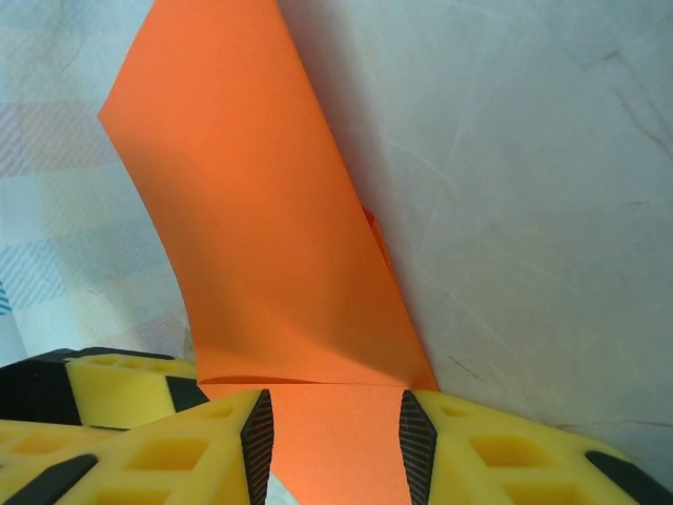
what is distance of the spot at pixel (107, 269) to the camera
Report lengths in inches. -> 8.3 in.
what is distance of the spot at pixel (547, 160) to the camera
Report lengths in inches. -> 2.4 in.
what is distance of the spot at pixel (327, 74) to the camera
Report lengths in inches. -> 3.3 in.
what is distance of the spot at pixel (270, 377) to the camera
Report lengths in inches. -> 5.0 in.
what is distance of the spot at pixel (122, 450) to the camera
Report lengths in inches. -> 2.5 in.
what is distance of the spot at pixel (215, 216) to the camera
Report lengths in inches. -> 4.7 in.
